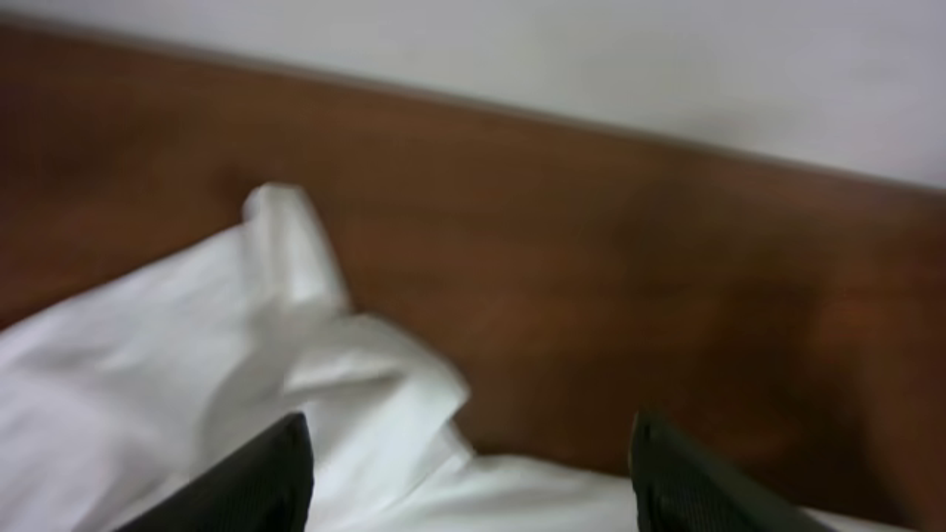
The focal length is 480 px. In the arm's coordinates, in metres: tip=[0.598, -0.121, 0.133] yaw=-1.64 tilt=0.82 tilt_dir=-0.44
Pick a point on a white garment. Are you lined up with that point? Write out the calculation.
White garment: at (169, 361)
Where the gripper would land if lowered vertically: (366, 422)
Gap right in the image ≈ -0.080 m
Gap up in the image ≈ 0.023 m
Image right, in the arm's axes = (cos(yaw), sin(yaw)) = (cos(-1.64), sin(-1.64)) = (-0.069, -0.998)
Image up, in the arm's axes = (-sin(yaw), cos(yaw)) = (0.998, -0.069)
Move = gap right · image right + gap up · image up = -0.080 · (-0.069, -0.998) + 0.023 · (0.998, -0.069) = (0.028, 0.078) m
Goal = tip + move = (0.598, -0.121) + (0.028, 0.078) = (0.626, -0.043) m
Distance to move = √(0.028² + 0.078²) = 0.083 m
Lined up (within 0.02 m)? 0.083 ≥ 0.02, so no
